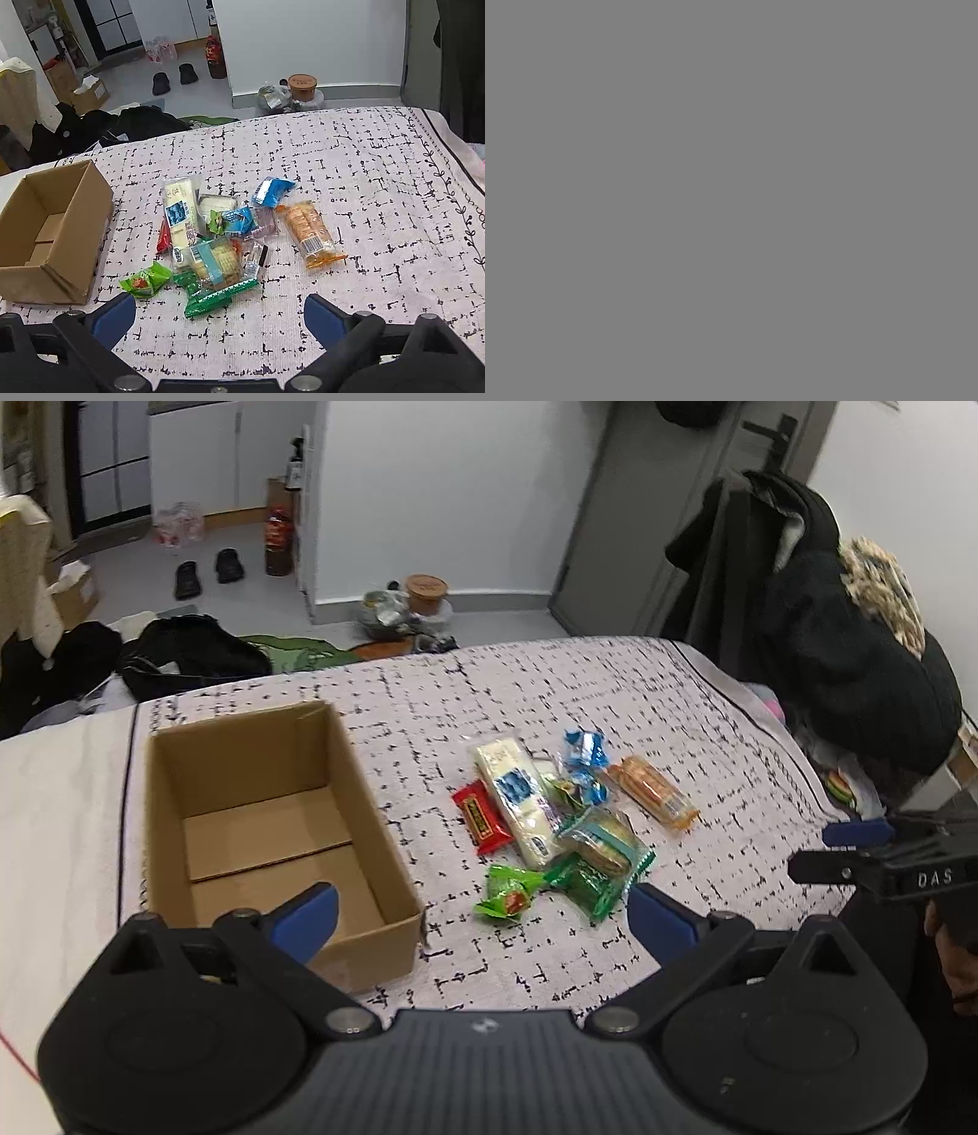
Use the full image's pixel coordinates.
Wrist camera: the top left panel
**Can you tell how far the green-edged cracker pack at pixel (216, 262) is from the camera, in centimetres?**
The depth is 31.4 cm.

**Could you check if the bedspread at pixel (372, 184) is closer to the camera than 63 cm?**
Yep

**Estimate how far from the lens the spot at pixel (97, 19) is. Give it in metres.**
Somewhere near 2.549 m.

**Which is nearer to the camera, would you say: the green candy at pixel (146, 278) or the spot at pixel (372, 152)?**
The nearer one is the green candy at pixel (146, 278).

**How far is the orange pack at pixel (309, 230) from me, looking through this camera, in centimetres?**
The depth is 34.7 cm.

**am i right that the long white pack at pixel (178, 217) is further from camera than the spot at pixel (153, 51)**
Nope

